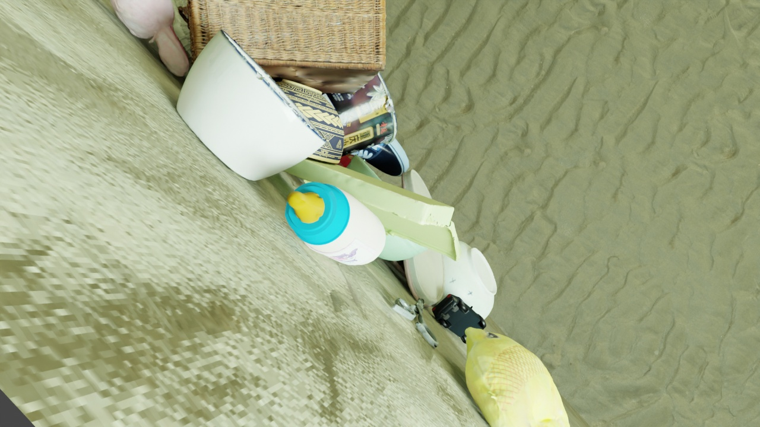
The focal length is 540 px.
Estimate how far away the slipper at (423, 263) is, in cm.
81.9
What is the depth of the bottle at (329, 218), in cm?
41.6
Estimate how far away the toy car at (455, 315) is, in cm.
76.2
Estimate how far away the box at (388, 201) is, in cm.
53.1
